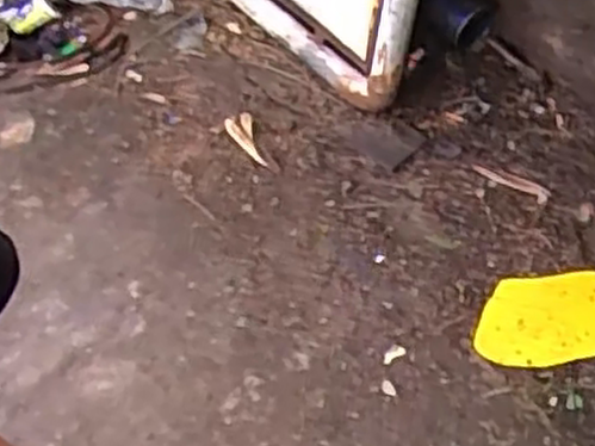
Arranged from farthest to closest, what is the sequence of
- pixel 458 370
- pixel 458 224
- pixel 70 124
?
pixel 70 124 > pixel 458 224 > pixel 458 370

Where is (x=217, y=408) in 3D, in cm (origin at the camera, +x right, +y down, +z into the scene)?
(-10.9, 26.3, 139.7)

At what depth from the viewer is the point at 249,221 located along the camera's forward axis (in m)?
1.552

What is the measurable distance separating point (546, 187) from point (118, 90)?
79.2cm

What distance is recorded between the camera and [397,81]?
5.153 ft

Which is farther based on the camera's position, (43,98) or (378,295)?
(43,98)

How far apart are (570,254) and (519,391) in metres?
0.247

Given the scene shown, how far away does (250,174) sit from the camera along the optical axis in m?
1.593

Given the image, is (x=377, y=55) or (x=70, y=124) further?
(x=70, y=124)

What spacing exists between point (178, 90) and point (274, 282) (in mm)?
429

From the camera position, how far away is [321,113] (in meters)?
1.631

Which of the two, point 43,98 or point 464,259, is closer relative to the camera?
point 464,259

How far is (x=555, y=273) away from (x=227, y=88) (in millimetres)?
679

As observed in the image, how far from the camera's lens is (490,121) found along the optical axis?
1574mm

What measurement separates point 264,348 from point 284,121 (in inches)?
16.62

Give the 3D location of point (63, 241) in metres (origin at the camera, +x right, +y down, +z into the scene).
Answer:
(-0.377, 0.026, 1.604)

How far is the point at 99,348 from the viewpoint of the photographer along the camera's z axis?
4.875 ft

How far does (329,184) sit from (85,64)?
0.536 meters

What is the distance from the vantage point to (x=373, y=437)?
133.8 cm

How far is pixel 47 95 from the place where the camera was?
1.749 m

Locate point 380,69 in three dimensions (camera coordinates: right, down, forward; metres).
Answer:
(0.138, -0.255, 1.520)

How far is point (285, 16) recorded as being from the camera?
170.0cm

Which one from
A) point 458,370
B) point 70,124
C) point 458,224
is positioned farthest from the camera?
point 70,124
